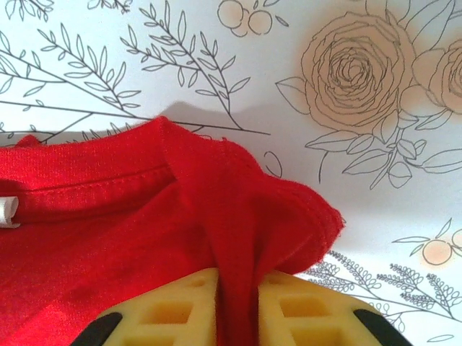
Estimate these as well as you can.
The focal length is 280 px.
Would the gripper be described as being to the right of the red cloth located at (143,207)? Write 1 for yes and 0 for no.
1
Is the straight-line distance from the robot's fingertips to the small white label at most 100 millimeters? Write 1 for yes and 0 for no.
1
